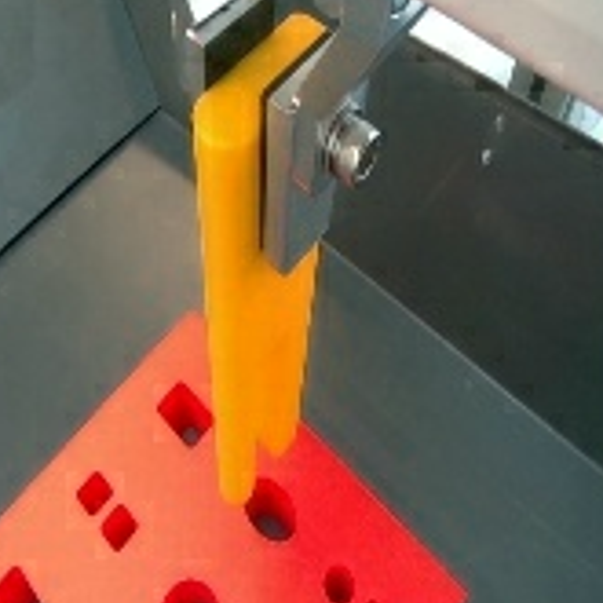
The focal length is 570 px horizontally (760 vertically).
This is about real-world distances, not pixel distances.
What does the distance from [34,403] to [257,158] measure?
14.52 inches

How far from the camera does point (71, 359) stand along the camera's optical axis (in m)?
0.446

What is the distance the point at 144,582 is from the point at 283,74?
0.878 ft

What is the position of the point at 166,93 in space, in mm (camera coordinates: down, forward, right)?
(-159, 573, -138)

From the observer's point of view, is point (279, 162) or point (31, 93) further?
point (31, 93)

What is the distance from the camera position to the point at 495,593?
1.257ft

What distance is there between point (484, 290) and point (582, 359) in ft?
0.238

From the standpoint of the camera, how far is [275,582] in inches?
12.98

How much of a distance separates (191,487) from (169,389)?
0.190 feet

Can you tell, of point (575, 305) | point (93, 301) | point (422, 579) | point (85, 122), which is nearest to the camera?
point (422, 579)

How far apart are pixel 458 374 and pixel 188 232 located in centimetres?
24.8

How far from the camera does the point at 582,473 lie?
42.7 centimetres

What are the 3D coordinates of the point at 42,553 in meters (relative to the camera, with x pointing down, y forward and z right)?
(0.116, 0.328, -0.158)

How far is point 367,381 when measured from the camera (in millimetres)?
452

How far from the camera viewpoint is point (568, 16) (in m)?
0.070

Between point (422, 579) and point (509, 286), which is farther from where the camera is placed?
point (509, 286)

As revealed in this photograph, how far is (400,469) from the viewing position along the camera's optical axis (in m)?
0.419

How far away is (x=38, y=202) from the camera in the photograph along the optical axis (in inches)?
20.07

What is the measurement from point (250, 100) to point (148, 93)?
49.3cm

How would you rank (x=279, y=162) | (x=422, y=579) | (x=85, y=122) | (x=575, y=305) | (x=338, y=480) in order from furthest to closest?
1. (x=85, y=122)
2. (x=575, y=305)
3. (x=338, y=480)
4. (x=422, y=579)
5. (x=279, y=162)

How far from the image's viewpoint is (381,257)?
19.04 inches

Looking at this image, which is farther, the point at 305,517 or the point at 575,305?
the point at 575,305

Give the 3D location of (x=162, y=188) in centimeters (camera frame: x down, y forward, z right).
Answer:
(-8.2, 53.8, -13.4)
